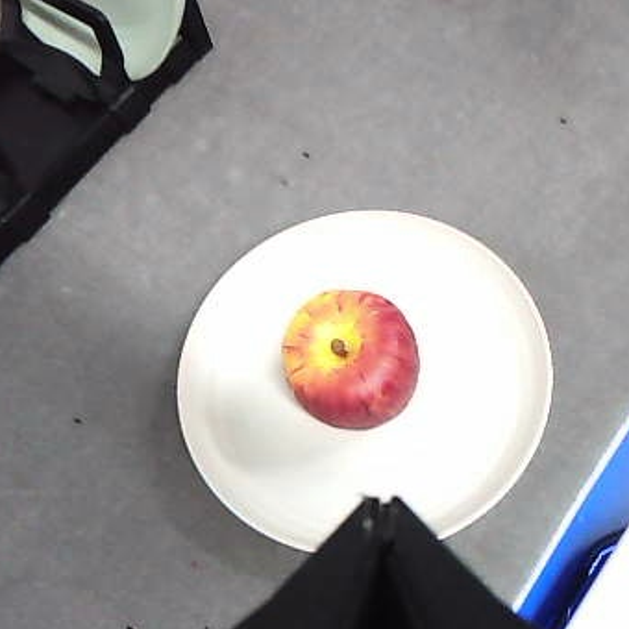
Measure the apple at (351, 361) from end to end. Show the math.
Real size ≈ 7.2 cm
Edge pixels: (351, 291), (351, 428)
Size in the image = 428 - 291 = 137 px
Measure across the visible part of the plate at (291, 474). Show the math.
Real size ≈ 20.3 cm
Edge pixels: (179, 395), (551, 359)
Size in the image = √((551 - 179)² + (395 - 359)²) = 374 px
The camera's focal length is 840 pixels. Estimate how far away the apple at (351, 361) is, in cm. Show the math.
Distance = focal length · real size / size in the image = 840 · 7.2 / 137 = 44.1 cm
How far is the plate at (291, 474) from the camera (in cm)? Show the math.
Distance = focal length · real size / size in the image = 840 · 20.3 / 374 = 45.6 cm
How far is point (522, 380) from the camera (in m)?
0.453
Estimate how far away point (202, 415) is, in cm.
45.8
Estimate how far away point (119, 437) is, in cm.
47.3
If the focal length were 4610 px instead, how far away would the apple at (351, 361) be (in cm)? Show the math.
Distance = focal length · real size / size in the image = 4610 · 7.2 / 137 = 242.3 cm
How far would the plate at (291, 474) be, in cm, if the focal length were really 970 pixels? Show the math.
Distance = focal length · real size / size in the image = 970 · 20.3 / 374 = 52.6 cm
